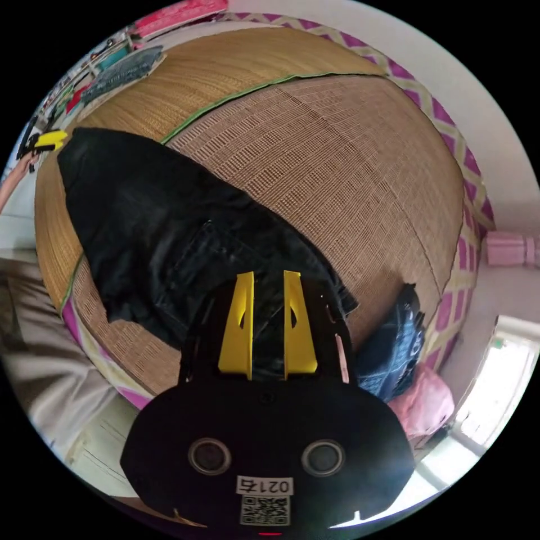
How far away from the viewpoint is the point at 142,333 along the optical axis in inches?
10.54

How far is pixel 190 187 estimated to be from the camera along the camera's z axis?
9.14 inches

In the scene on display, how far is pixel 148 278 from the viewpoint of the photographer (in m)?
0.236

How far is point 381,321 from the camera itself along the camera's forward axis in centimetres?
31.5

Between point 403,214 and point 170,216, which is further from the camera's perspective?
point 403,214

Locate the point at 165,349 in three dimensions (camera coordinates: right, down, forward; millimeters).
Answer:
(-234, 162, 278)

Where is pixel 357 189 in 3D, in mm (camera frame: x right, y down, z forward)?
(192, -192, 298)

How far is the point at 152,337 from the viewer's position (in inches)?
10.70

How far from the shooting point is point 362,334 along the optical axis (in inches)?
12.91

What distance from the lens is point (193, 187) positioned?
0.233 meters

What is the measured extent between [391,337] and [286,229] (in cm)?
32.9

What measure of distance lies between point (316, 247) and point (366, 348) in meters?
0.252

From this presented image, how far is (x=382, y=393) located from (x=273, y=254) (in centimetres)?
46.2

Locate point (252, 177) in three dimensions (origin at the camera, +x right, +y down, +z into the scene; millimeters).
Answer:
(-37, -177, 255)

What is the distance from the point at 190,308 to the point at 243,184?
238 mm

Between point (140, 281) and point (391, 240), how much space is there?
1.818 feet

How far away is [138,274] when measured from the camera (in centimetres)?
23.1

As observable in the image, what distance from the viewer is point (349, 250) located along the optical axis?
1.004 ft

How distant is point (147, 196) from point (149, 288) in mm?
171
